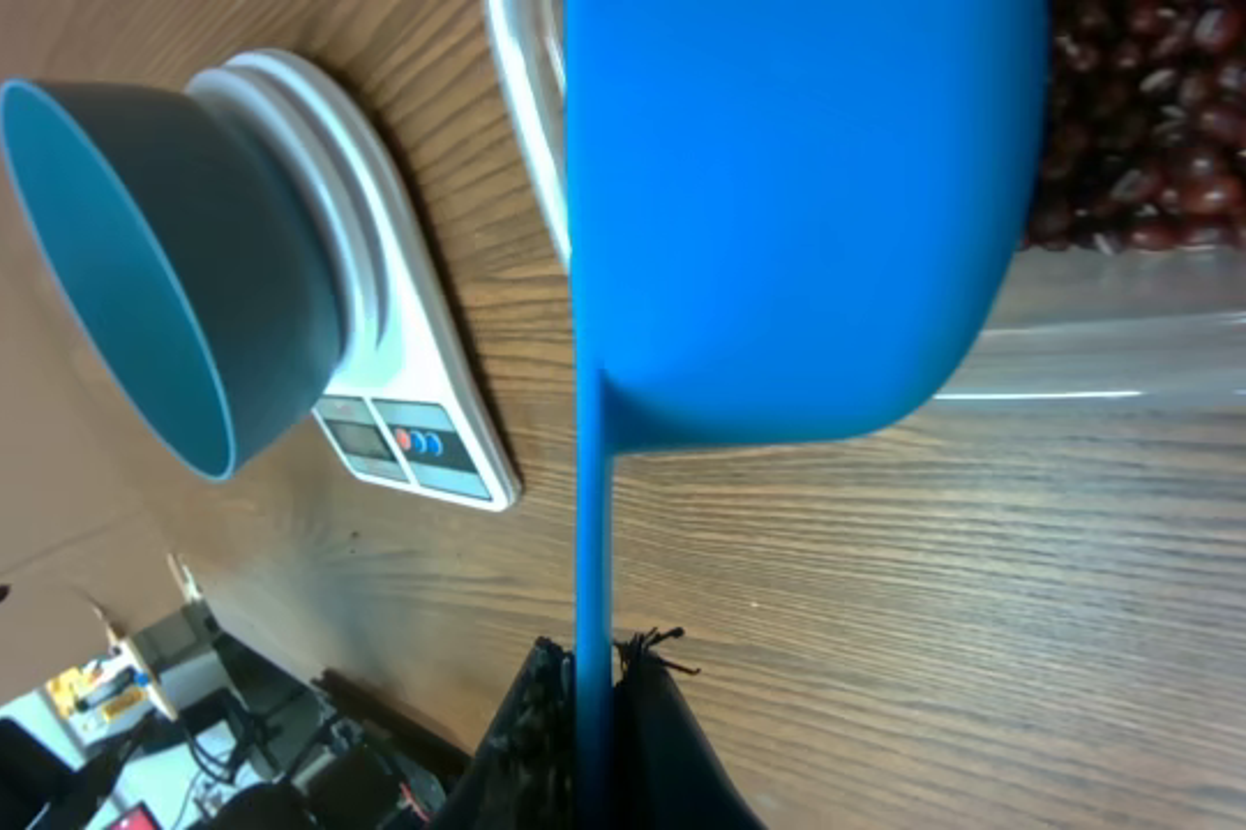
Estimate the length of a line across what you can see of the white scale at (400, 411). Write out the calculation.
Physical size ~ 21.6 cm
Opposite edges: (261, 51), (435, 495)
Apparent size = sqrt((435 - 261)**2 + (495 - 51)**2) = 477 px
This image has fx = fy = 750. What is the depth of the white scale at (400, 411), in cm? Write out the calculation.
Distance from the camera = focal length * physical size / apparent size = 750 * 21.6 / 477 = 34.0 cm
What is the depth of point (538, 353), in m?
0.308
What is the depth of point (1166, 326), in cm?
16.0
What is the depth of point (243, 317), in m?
0.263
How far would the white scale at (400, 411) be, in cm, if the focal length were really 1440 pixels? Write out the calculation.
Distance from the camera = focal length * physical size / apparent size = 1440 * 21.6 / 477 = 65.2 cm
